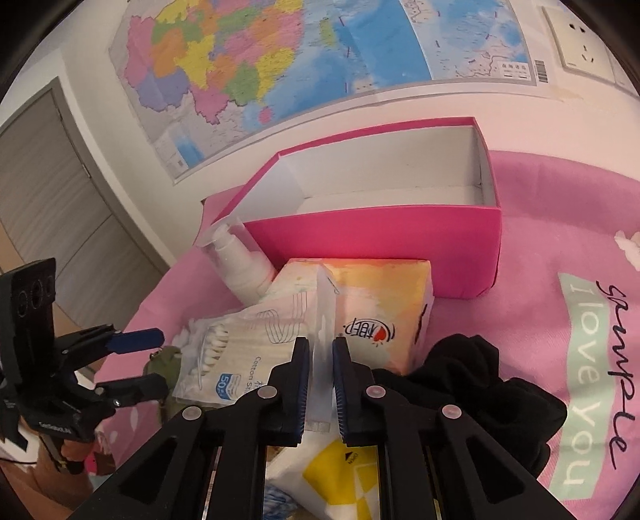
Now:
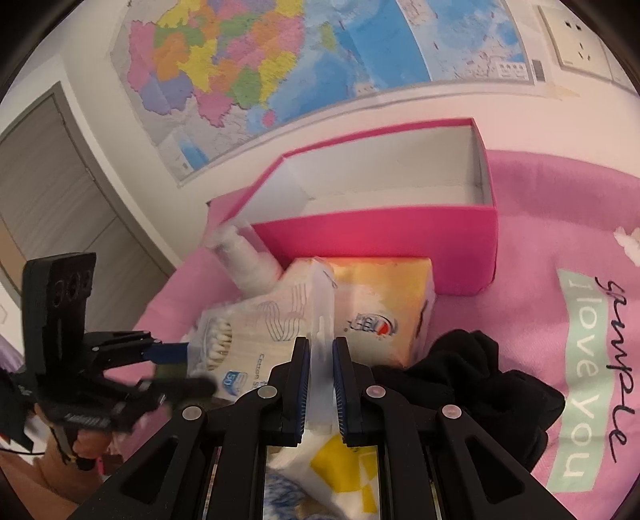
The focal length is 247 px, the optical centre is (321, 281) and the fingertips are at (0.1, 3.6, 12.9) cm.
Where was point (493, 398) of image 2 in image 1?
[495, 408]
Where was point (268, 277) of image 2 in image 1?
[260, 277]
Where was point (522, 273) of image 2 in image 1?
[523, 277]
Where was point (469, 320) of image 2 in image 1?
[468, 325]
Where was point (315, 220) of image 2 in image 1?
[311, 219]
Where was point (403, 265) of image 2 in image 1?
[401, 267]
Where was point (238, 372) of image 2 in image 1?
[231, 374]
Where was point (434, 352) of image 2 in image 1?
[433, 358]
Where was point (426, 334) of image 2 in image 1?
[424, 339]
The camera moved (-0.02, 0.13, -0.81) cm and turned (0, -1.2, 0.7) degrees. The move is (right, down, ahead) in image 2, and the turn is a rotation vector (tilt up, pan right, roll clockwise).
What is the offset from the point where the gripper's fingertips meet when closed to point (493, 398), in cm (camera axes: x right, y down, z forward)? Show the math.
Same point in image 1: (495, 408)
Lens distortion: too large to triangulate
Depth by eye ≈ 8.1 cm
Right of the camera ≈ 7.6 cm
Down from the camera ≈ 5.1 cm
From the fingertips = (right, down, depth) − fingertips = (7.6, 5.1, 8.1) − (0.1, 3.6, 12.9) = (7.5, 1.5, -4.8) cm
Between the fingers? no
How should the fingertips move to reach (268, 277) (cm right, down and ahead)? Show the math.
Same point in image 1: (260, 277)
Lens distortion: small
With the camera's turn undone = (260, 277) rotated by (0, 1.2, -0.7) degrees = (265, 278)
Shift in x = 265 − 268 = -3 px, too small to triangulate
Depth by eye ≈ 21.0 cm
Right of the camera = (x − centre x) × depth / focal length = (268 − 321) × 21.0 / 247 = -4.5 cm
Down from the camera = (y − centre y) × depth / focal length = (277 − 281) × 21.0 / 247 = -0.3 cm
From the fingertips = (right, down, depth) − fingertips = (-4.5, -0.3, 21.0) − (0.1, 3.6, 12.9) = (-4.6, -3.9, 8.1) cm
Between the fingers? no
